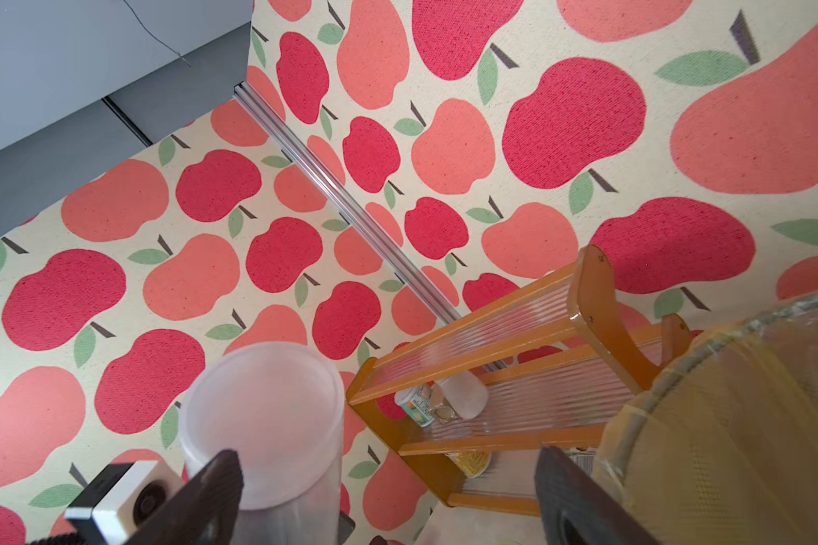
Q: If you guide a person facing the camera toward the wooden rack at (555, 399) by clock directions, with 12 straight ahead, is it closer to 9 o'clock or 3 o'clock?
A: 9 o'clock
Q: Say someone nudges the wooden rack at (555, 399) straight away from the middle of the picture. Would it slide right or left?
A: Right
